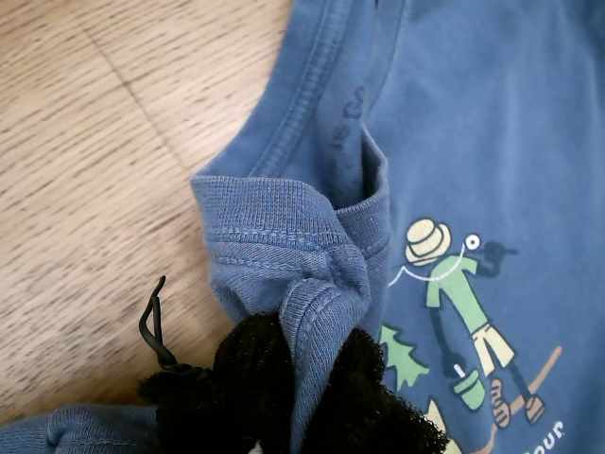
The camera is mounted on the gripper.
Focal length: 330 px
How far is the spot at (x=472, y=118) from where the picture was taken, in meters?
0.143 m
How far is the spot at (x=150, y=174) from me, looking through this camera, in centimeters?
11.4 cm
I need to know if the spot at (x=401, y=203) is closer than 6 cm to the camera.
No
